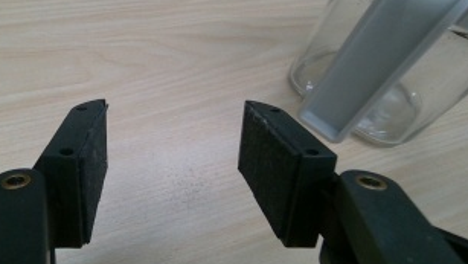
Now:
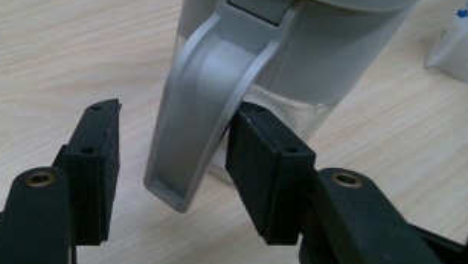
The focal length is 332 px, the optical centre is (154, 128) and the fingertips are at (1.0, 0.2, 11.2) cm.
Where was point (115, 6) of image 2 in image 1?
out of view
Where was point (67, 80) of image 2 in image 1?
[195, 30]
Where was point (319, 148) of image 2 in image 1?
[448, 124]
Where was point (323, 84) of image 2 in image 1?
out of view
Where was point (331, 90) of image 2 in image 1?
out of view
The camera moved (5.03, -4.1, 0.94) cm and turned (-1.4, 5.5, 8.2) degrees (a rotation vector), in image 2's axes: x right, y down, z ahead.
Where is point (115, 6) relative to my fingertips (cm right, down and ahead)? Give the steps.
In image 1: out of view, so can't triangulate
Depth by eye ≈ 26.2 cm
Right of the camera = (x - centre x) × depth / focal length = (115 - 154) × 26.2 / 332 = -3.1 cm
Down from the camera = (y - centre y) × depth / focal length = (6 - 128) × 26.2 / 332 = -9.6 cm
Offset = (right, down, depth) - fingertips = (-3.1, -9.6, 26.2) - (1.0, 0.2, 11.2) = (-4.1, -9.8, 15.0) cm
Between the fingers? no
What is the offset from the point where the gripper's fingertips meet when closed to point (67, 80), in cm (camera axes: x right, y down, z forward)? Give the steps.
In image 1: (195, 30)
Lens distortion: small
With the camera's turn undone = (195, 30) rotated by (1.4, -5.5, -8.2) degrees = (148, 19)
Disparity in x = 148 - 67 = 81 px
Pixels from centre = 148 - 154 = -6 px
Depth = (focal length × move right - pixels from centre × move ahead) / disparity = (332 × 5.03 - (-6) × 0.94) / 81 = (1669.96 - (-5.64)) / 81 = 1675.6 / 81 = 20.7 cm
Right of the camera = (x - centre x) × depth / focal length = (67 - 154) × 20.7 / 332 = -5.4 cm
Down from the camera = (y - centre y) × depth / focal length = (80 - 128) × 20.7 / 332 = -3.0 cm
Offset = (right, down, depth) - fingertips = (-5.4, -3.0, 20.7) - (1.0, 0.2, 11.2) = (-6.4, -3.2, 9.5) cm
Between the fingers? no
